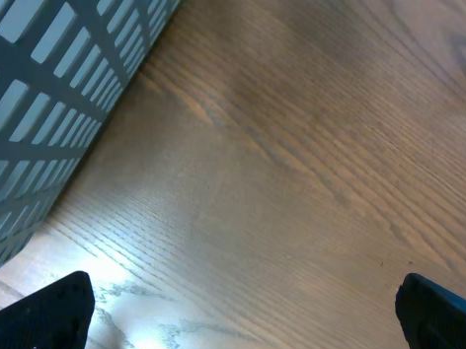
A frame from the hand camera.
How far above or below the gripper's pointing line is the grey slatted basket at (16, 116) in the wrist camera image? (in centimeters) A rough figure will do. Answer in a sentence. Moving 3 cm up aligns it.
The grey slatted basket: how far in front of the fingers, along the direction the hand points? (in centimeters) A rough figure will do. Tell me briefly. Something like 7 cm.
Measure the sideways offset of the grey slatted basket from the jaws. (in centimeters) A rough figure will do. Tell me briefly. Best guess: 10 cm left.
